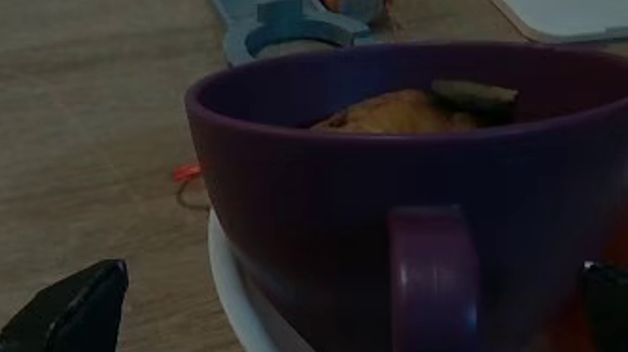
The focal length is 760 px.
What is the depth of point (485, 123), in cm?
18.8
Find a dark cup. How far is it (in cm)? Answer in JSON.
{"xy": [418, 256], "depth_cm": 11.4}
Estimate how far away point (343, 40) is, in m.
0.357
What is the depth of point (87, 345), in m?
0.090
